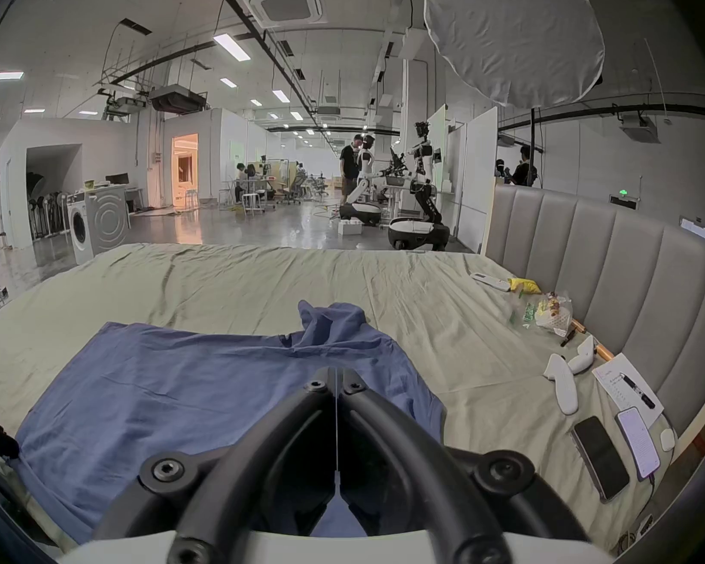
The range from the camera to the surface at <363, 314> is 21.0 inches.
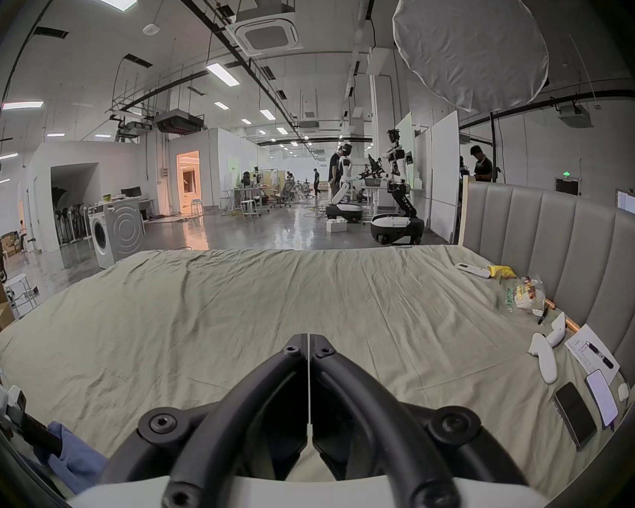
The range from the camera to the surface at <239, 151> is 271.9 inches.
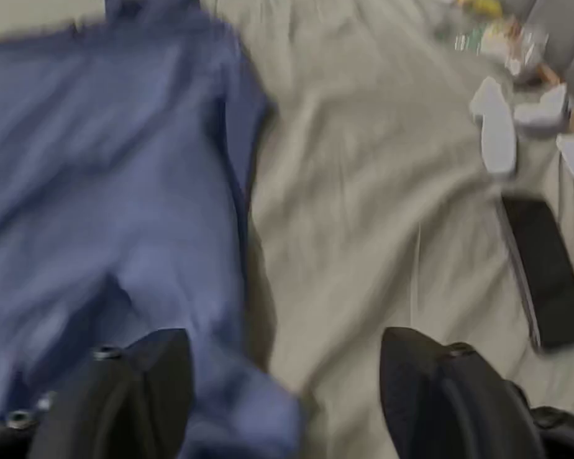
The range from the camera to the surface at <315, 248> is 10.3 inches.
